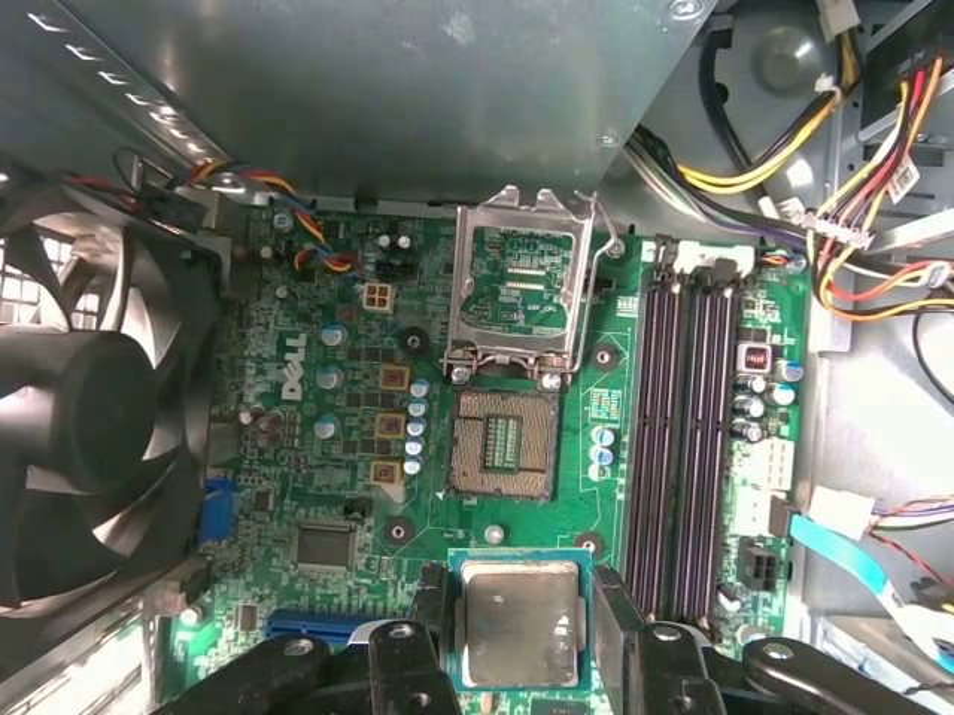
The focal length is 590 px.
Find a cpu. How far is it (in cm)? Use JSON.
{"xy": [517, 623], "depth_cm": 15.3}
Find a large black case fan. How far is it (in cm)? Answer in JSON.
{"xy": [84, 432], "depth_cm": 12.5}
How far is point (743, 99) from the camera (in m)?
0.243
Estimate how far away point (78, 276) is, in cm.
15.6
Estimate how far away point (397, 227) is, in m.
0.233
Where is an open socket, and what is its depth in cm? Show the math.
Pixel: (507, 443)
Opposite edges: (454, 439), (556, 448)
Apparent size = sqrt((556 - 454)^2 + (448 - 439)^2) = 102 px
Physical size ≈ 4.0 cm
Distance = focal length * physical size / apparent size = 590 * 4.0 / 102 = 23.1 cm
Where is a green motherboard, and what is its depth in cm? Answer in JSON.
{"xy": [345, 464], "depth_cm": 23.1}
